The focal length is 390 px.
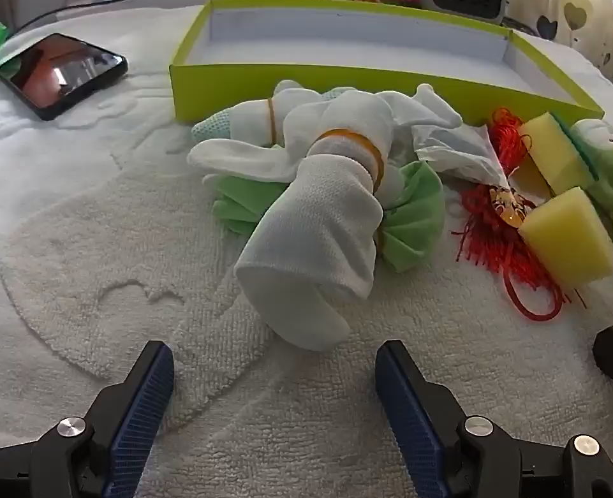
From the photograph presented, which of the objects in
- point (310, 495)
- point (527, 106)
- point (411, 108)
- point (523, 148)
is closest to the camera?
point (310, 495)

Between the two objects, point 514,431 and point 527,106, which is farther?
point 527,106

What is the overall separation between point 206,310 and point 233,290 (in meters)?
0.013

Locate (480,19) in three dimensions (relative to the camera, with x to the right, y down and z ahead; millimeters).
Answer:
(231, -294, 411)

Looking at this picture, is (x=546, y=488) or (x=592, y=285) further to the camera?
(x=592, y=285)

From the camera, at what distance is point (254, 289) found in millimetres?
112

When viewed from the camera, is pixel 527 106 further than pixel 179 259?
Yes

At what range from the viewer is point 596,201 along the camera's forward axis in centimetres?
18.2

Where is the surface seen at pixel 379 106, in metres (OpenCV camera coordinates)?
(0.027, -0.052, 0.136)

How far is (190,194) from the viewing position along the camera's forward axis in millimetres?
171

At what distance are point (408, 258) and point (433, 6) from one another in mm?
430

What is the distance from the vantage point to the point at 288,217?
10.6cm

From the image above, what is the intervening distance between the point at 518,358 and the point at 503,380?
0.038 ft

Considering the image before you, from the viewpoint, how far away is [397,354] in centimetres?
10.6

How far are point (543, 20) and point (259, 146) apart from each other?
637 mm

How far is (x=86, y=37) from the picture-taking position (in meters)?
0.306

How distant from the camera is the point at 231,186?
147 millimetres

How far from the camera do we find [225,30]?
0.929 ft

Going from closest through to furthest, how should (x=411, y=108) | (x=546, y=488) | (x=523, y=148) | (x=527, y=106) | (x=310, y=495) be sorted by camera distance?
1. (x=546, y=488)
2. (x=310, y=495)
3. (x=411, y=108)
4. (x=523, y=148)
5. (x=527, y=106)

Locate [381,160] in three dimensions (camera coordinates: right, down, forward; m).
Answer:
(0.025, -0.029, 0.127)

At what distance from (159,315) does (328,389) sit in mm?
63

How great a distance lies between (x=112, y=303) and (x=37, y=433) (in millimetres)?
56

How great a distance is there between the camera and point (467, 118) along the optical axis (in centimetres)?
20.7
